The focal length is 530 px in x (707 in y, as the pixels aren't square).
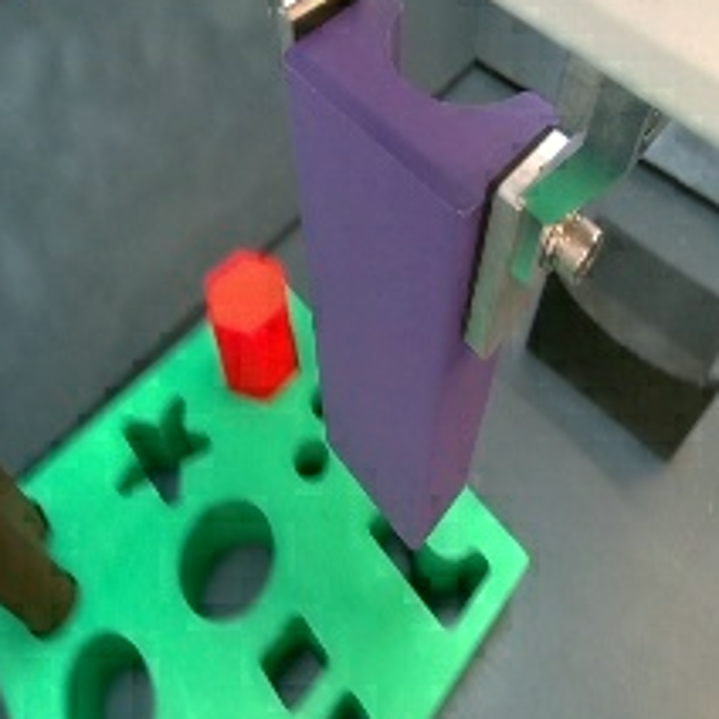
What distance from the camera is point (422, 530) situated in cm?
22.2

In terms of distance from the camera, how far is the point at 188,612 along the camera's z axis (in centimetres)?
28.3

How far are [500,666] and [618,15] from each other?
310 mm

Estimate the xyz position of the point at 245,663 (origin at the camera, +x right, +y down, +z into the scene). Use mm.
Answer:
(-57, 115, 272)

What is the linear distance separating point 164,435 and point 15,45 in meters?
0.226

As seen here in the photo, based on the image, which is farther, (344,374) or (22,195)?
(22,195)

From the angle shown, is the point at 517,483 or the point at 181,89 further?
the point at 181,89

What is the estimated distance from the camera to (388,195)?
122 mm

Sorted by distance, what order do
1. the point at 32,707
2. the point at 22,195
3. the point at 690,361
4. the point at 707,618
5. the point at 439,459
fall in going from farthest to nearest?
the point at 690,361 → the point at 22,195 → the point at 707,618 → the point at 32,707 → the point at 439,459

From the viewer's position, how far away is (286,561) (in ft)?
0.970

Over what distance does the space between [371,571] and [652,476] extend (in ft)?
0.713

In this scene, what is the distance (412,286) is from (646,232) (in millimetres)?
438

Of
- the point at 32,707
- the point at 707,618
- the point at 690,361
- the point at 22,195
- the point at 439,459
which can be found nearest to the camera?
the point at 439,459

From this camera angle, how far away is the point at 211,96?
1.414ft

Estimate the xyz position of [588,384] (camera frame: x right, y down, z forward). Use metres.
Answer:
(0.172, 0.014, 0.395)

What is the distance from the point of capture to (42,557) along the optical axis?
261 mm

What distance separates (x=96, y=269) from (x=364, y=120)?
1.091 feet

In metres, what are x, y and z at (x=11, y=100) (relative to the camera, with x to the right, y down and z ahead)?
(-0.236, -0.132, 0.356)

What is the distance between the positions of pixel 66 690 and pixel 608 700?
0.968 ft

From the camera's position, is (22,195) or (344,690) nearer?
(344,690)

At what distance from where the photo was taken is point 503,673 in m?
0.316

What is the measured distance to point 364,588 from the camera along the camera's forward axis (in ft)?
0.948

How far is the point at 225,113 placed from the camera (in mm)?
437
